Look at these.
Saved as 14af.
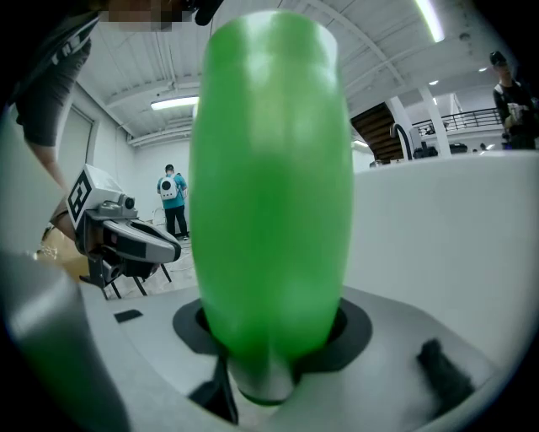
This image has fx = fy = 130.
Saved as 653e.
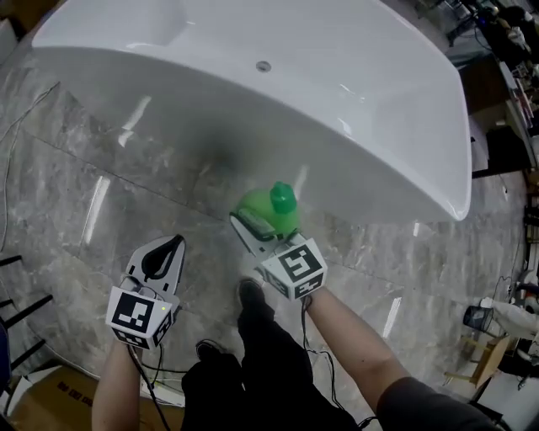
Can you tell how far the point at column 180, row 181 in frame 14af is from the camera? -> 229 cm
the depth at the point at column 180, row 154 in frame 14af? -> 263 cm
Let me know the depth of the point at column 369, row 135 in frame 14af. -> 311 cm
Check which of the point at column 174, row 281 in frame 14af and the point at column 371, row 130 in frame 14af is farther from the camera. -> the point at column 371, row 130 in frame 14af
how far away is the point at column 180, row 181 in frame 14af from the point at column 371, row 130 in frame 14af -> 540 cm
